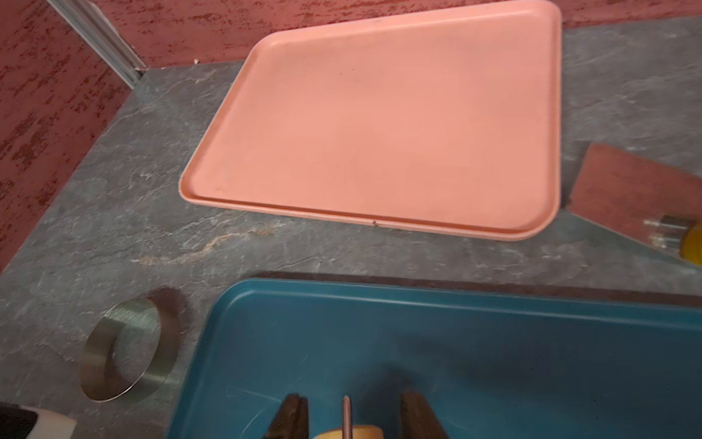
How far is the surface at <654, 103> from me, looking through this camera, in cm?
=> Close to 27.9 cm.
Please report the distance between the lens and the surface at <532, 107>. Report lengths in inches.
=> It's about 12.2 in away.
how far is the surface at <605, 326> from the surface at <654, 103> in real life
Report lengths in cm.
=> Approximately 18.7 cm.
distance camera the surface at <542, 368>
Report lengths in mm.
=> 213 mm or so.
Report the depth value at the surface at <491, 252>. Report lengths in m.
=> It's roughly 0.261 m from the lens.
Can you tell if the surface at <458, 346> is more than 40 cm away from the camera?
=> nope
